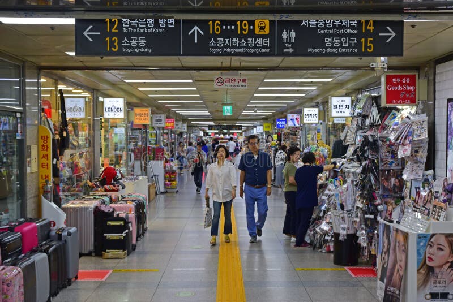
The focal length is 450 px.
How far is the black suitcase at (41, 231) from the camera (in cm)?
529.3
